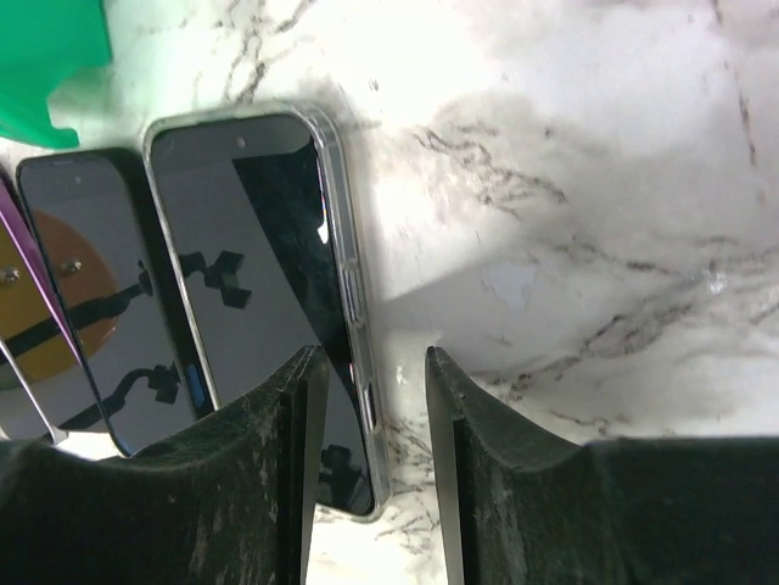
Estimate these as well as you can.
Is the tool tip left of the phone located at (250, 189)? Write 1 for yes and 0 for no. 0
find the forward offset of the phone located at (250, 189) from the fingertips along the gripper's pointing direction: 39 mm
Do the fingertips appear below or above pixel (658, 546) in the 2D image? above
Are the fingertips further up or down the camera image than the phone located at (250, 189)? down
